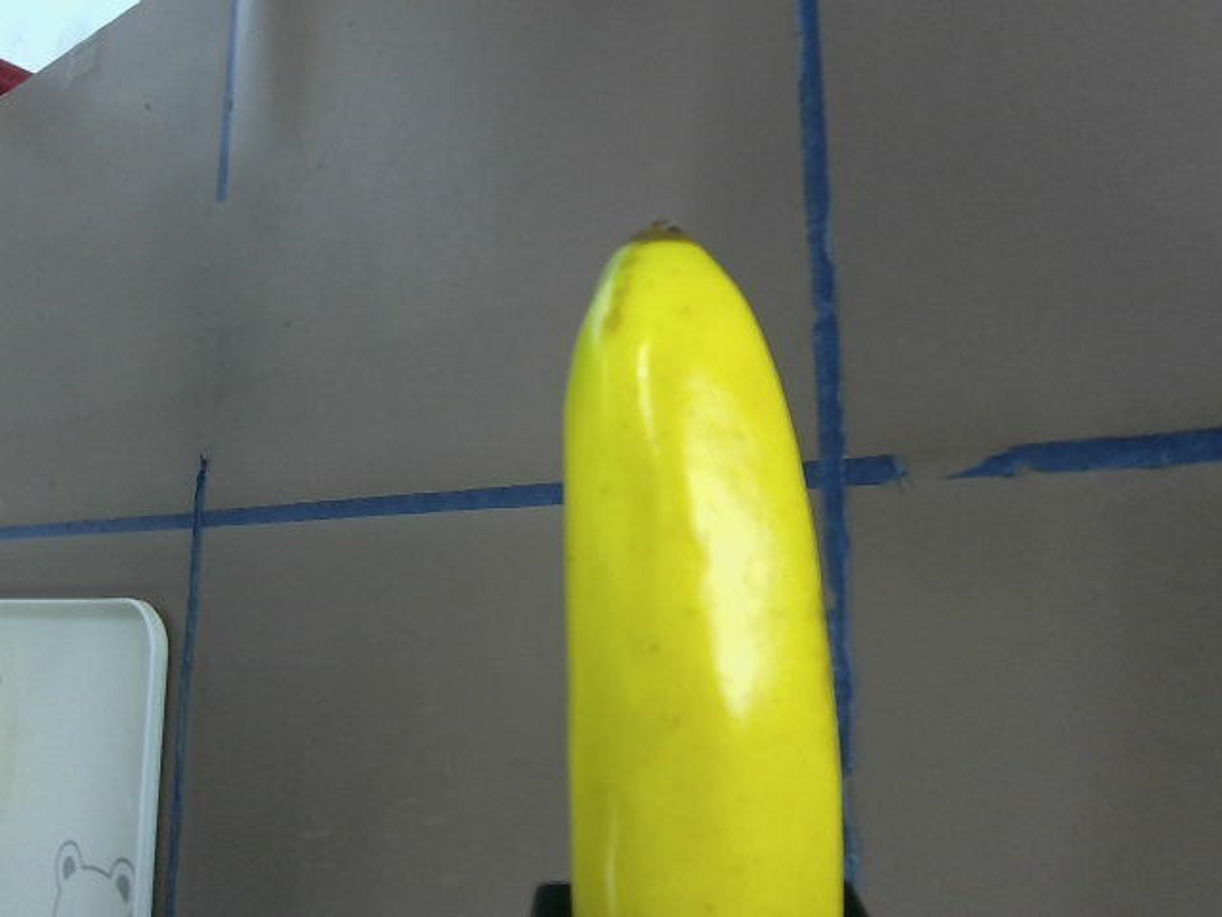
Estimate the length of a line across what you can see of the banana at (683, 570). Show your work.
Real size ≈ 3.6 cm
Edge pixels: (567, 573), (817, 568)
Size in pixels = √((817 - 567)² + (573 - 568)²) = 250 px
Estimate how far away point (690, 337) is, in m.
0.13
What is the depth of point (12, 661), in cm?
65.7
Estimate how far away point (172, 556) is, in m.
0.55
